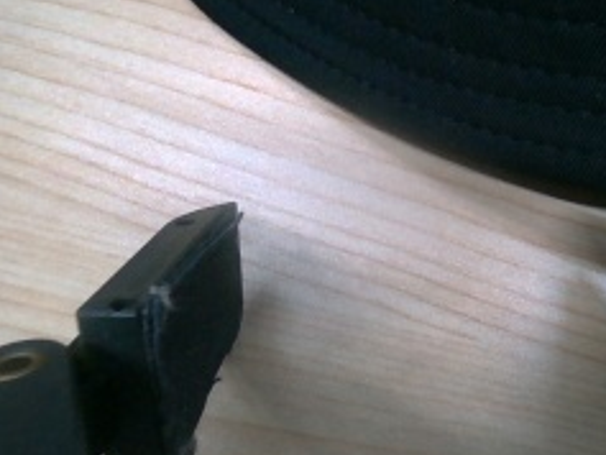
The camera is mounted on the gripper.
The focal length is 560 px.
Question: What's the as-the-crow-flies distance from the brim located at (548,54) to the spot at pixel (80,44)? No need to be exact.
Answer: 117 mm.

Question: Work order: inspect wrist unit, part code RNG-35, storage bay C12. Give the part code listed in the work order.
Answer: RNG-35

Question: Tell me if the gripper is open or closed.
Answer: Only one dark jaw is clearly in view, so I can't tell whether the gripper is open or closed.

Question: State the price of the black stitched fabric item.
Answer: Can't tell from the photo.

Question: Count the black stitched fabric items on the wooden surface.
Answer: Just one.

